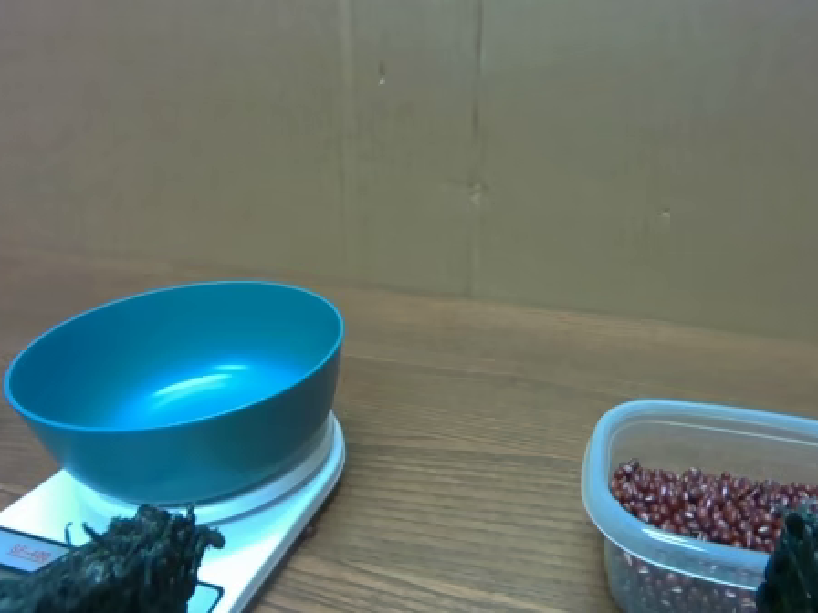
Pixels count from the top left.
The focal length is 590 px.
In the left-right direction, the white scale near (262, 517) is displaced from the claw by 123 millimetres to the left.
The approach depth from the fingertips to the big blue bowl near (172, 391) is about 260 millimetres.
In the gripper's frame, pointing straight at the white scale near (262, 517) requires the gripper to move down.
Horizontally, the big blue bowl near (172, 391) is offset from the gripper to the left.
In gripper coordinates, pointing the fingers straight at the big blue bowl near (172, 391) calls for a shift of 210 millimetres to the left and 129 millimetres down.
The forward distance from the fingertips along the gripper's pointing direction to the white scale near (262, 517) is 172 millimetres.
